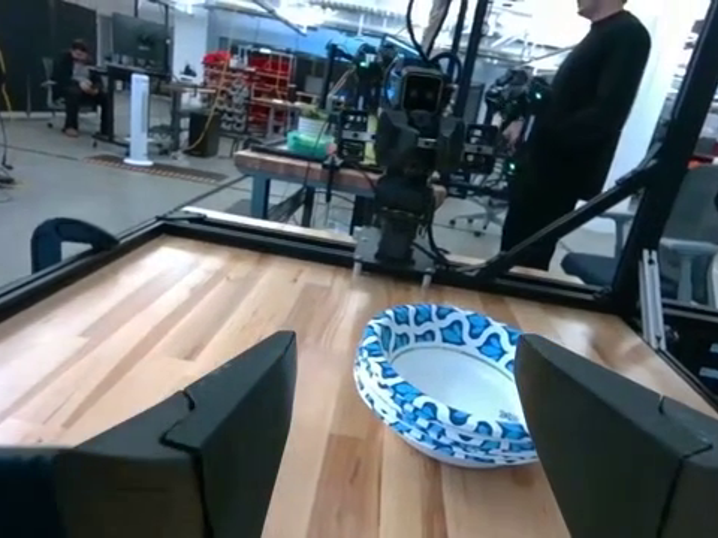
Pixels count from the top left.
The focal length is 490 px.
The surface at 35,163 — depth?
[a] 438 centimeters
[b] 214 centimeters
[c] 897 centimeters
[d] 1839 centimeters
a
The surface at 328,484 — depth?
[a] 58 centimeters
[b] 103 centimeters
[c] 33 centimeters
c
The surface at 617,435 — depth?
[a] 7 centimeters
[b] 4 centimeters
[c] 2 centimeters
[d] 13 centimeters
a
The surface at 630,325 — depth?
[a] 46 centimeters
[b] 112 centimeters
[c] 72 centimeters
[d] 29 centimeters
c
The surface at 187,127 — depth?
[a] 120 centimeters
[b] 556 centimeters
[c] 259 centimeters
b
The surface at 289,201 — depth?
[a] 139 centimeters
[b] 231 centimeters
[c] 50 centimeters
[d] 83 centimeters
b
What's the straight distance from the surface at 35,163 over to the surface at 289,201?
[a] 335 centimeters
[b] 475 centimeters
a
